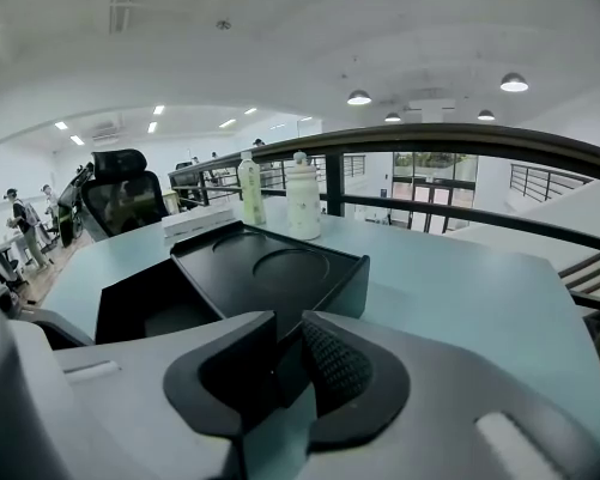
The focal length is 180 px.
[request] Judge whether the box at (x=280, y=271) lies more than 0.31 meters away from the camera.
A: No
B: Yes
[reply] A
[request] From this vantage point, how far off is the spot at pixel (x=380, y=229)? A rough figure will do.
[reply] 0.5 meters
[request] How far does the camera sit from the spot at pixel (x=236, y=90)?
A: 1.3 meters
B: 2.6 meters
[reply] B
[request] Estimate depth: the spot at pixel (x=410, y=218).
A: 1.9 meters
B: 12.3 meters
C: 6.5 meters
D: 3.5 meters
[reply] C
[request] What's the distance to the spot at pixel (x=430, y=182) from the camera position?
A: 6.1 meters
B: 3.3 meters
[reply] A
[request] How far off is the spot at pixel (x=329, y=137) from whoever took this picture?
A: 0.3 meters
B: 0.6 meters
[reply] B
[request] Checking: how far is the spot at pixel (x=260, y=107) from my camera right now?
A: 4.7 meters
B: 3.2 meters
C: 6.9 meters
[reply] B
[request] How far is it from the spot at pixel (x=380, y=229) over to the box at (x=280, y=271)?
A: 2.6 meters
B: 0.7 meters
C: 0.4 meters
D: 1.4 meters
[reply] C
